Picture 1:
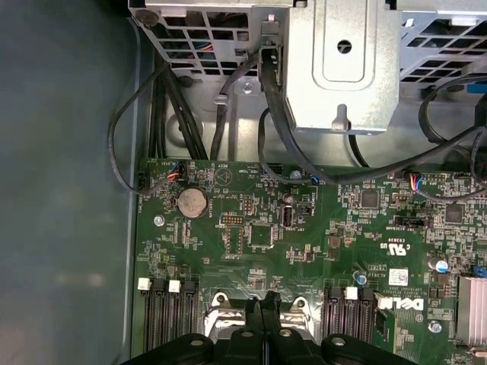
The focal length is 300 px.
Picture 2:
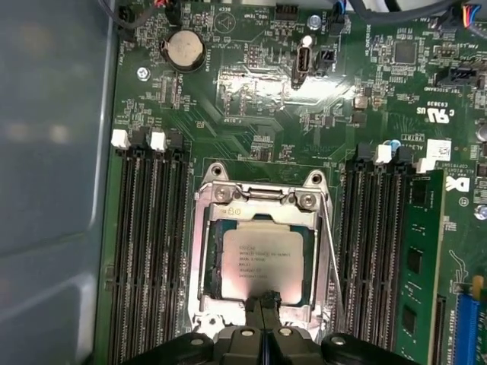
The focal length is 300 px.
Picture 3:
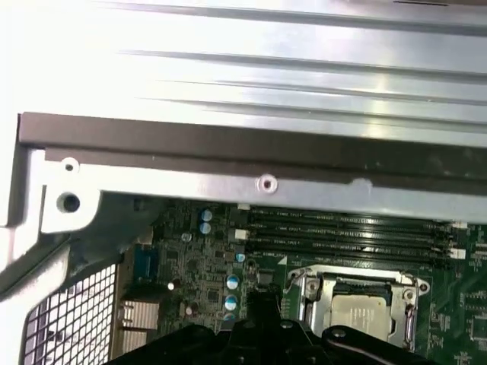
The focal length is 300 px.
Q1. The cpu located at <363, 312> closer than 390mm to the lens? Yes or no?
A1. yes

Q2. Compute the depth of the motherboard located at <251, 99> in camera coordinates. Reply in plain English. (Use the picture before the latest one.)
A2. Roughly 172mm from the viewpoint.

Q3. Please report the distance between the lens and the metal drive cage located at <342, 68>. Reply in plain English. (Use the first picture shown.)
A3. Estimated at 130mm.

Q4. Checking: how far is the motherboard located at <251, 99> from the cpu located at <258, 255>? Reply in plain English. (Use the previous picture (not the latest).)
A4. I'd say 87mm.

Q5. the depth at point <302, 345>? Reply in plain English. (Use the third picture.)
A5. It's about 99mm away.

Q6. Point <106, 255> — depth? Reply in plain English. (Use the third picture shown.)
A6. The camera is 139mm from point <106, 255>.

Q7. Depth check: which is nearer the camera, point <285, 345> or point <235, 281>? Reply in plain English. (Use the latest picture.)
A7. It looks like point <285, 345> is nearer.

